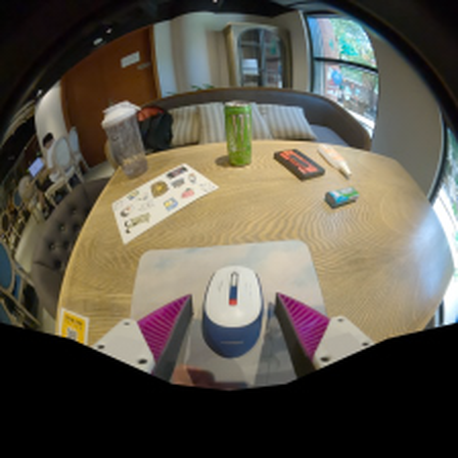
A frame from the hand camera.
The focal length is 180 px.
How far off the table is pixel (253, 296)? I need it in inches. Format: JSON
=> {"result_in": 1.6}
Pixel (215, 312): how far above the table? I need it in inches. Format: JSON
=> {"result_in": 1.8}
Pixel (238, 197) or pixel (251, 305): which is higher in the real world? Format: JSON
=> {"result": "pixel (251, 305)"}
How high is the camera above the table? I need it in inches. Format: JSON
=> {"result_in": 8.7}
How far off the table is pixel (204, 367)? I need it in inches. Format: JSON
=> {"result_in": 0.0}
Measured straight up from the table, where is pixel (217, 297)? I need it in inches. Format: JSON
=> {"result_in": 1.7}
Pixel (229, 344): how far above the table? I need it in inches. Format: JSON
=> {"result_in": 1.3}
